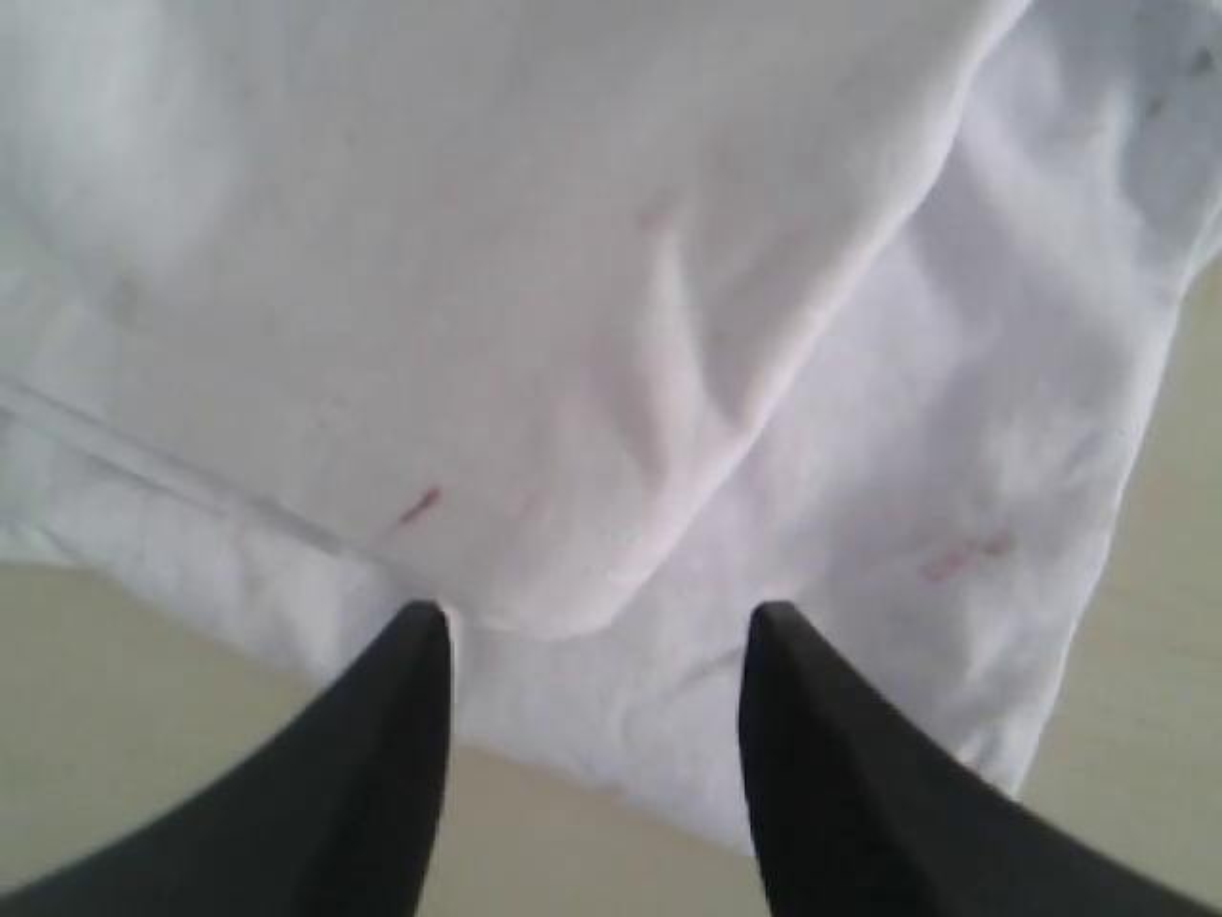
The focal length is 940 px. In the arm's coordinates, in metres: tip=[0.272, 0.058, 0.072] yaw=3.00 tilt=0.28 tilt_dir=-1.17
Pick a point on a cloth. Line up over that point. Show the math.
Cloth: pixel (632, 384)
Spot straight below the gripper: (646, 543)
Gap right in the picture ≈ -0.003 m
Gap up in the picture ≈ 0.031 m
Picture right, in the arm's axes = (cos(yaw), sin(yaw)) = (cos(3.00), sin(3.00)) = (-0.990, 0.141)
Picture up, in the arm's axes = (-sin(yaw), cos(yaw)) = (-0.141, -0.990)
Move = gap right × picture right + gap up × picture up = -0.003 × (-0.990, 0.141) + 0.031 × (-0.141, -0.990) = (-0.001, -0.031) m
New position = tip + move = (0.272, 0.058) + (-0.001, -0.031) = (0.271, 0.027) m
Length of the move = √((-0.001)² + (-0.031)²) = 0.031 m
Lined up to begin with (within 0.02 m)? 0.031 ≥ 0.02, so no
